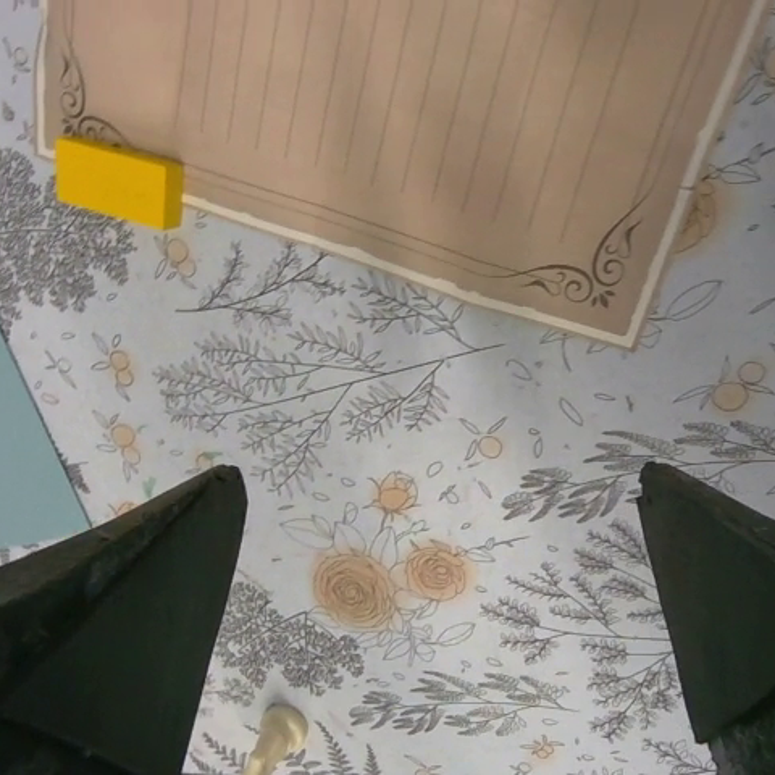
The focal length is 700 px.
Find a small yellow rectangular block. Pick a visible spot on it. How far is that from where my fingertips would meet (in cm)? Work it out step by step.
Where the fingertips would meet: at (440, 481), depth ≈ 14.9 cm
Small yellow rectangular block: at (117, 181), depth ≈ 26.8 cm
Forward = object depth - fingertip depth = 26.8 - 14.9 = 11.9 cm
Right of the fingertips ≈ -12.5 cm
Down from the fingertips ≈ -10.1 cm
Total distance = √(forward² + right² + down²) = √(11.9² + (-12.5)² + (-10.1)²) = 20.0 cm
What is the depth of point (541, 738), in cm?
31.1
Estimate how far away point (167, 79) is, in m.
0.262
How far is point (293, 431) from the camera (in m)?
0.296
